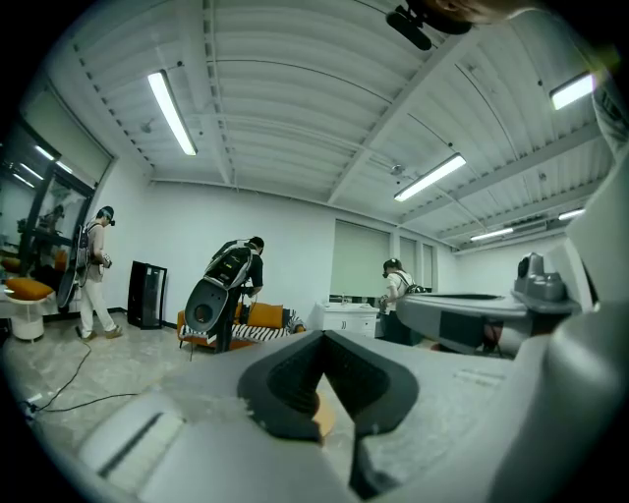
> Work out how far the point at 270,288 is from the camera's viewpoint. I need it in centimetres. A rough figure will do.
Close to 233 cm.
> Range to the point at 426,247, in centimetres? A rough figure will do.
Its depth is about 352 cm.
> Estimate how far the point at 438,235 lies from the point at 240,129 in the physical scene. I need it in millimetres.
I'd say 4674 mm.
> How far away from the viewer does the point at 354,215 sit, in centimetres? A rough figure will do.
Its depth is about 298 cm.
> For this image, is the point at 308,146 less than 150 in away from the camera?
yes
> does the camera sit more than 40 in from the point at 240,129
yes
